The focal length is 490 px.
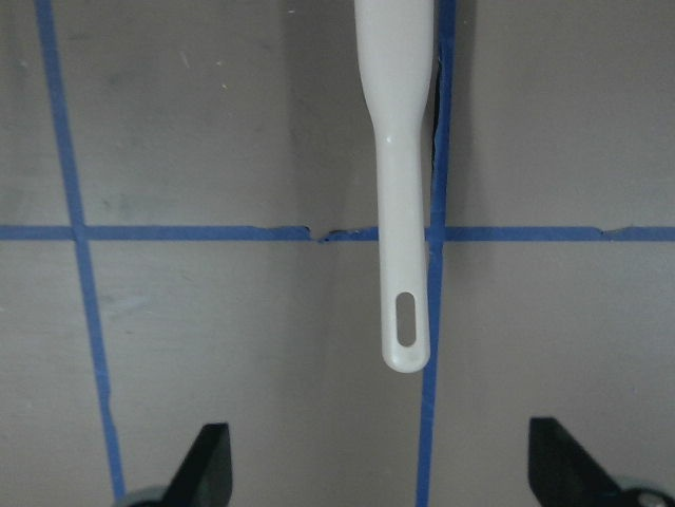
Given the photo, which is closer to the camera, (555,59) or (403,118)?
(403,118)

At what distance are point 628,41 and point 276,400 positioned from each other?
32.8 centimetres

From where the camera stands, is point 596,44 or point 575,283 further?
point 575,283

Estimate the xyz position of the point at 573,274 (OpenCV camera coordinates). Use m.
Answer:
(0.159, 0.013, 0.331)

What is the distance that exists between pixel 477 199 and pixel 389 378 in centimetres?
14.1

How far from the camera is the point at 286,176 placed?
0.315 meters

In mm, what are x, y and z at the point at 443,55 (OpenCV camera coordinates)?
(63, -120, 293)

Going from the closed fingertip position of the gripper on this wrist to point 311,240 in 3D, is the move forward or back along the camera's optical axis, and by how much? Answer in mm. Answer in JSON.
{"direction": "forward", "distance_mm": 166}

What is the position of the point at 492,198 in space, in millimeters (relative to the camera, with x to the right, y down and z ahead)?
(99, -37, 317)

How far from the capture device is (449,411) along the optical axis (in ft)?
1.186

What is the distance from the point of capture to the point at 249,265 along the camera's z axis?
1.088 ft

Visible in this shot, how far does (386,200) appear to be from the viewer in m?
0.252

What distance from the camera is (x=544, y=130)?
1.001 ft

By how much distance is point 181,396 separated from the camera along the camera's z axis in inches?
14.18

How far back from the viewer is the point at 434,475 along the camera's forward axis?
1.238 feet

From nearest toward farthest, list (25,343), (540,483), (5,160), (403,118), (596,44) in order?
(540,483)
(403,118)
(596,44)
(5,160)
(25,343)

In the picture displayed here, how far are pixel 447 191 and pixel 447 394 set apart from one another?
0.149 metres

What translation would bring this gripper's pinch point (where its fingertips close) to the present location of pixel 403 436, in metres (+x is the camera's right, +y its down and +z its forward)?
(0.036, 0.078, 0.208)

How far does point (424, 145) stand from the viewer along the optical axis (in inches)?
12.13

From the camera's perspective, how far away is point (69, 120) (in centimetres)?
30.6

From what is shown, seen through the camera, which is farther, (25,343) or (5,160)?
(25,343)

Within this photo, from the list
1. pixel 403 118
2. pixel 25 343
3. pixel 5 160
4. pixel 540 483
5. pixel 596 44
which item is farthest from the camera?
pixel 25 343

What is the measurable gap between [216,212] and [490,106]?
7.34 inches

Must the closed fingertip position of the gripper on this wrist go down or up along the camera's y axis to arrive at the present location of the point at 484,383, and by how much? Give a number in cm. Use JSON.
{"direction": "down", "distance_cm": 3.5}

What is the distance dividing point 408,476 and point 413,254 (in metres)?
0.215

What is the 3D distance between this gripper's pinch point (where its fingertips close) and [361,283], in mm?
179

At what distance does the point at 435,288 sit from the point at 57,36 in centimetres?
28.4
